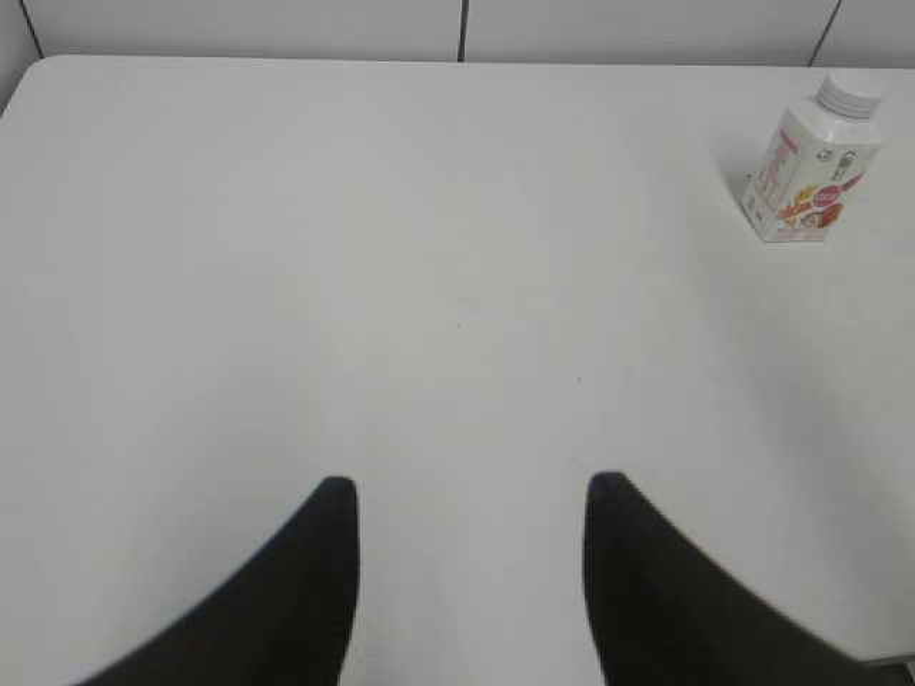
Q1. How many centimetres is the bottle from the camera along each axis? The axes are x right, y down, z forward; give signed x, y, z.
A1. [25.5, -12.5, 49.0]

